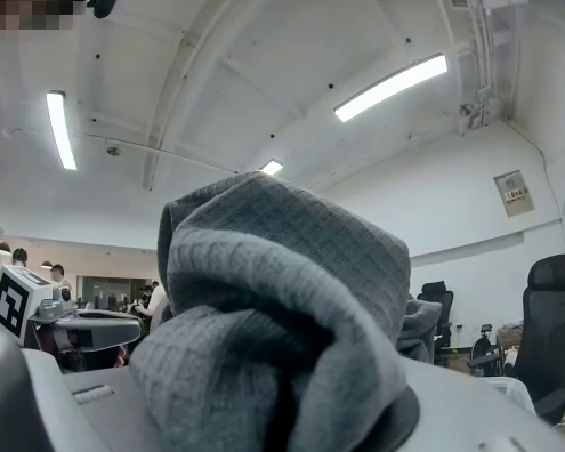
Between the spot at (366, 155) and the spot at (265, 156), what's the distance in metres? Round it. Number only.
1.6

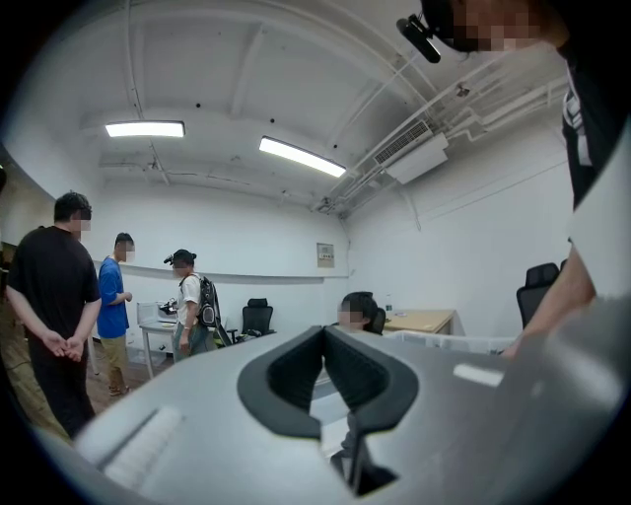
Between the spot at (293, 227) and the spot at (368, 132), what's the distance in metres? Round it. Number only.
2.2

